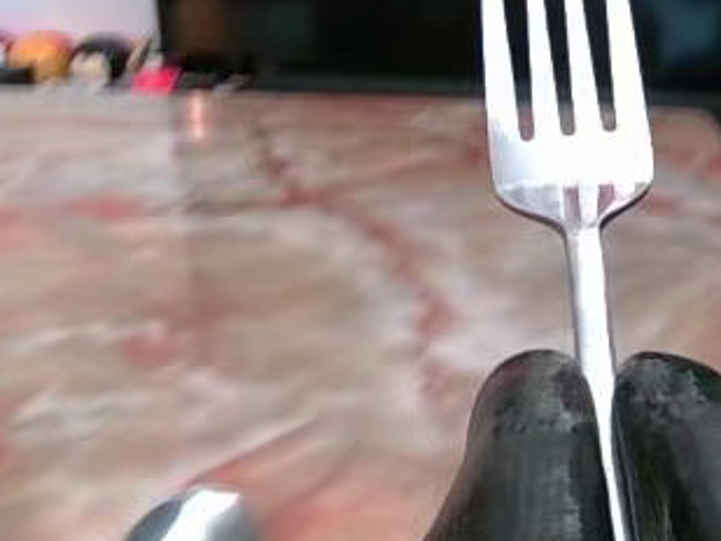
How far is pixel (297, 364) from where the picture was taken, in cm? approximately 38.6 centimeters
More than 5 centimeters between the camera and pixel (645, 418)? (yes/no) yes
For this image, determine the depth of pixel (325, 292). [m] approximately 0.455 meters
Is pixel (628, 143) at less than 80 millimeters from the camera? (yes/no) no
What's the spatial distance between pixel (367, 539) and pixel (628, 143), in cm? approximately 18.0 centimeters
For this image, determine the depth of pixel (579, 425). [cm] approximately 7.9 centimeters
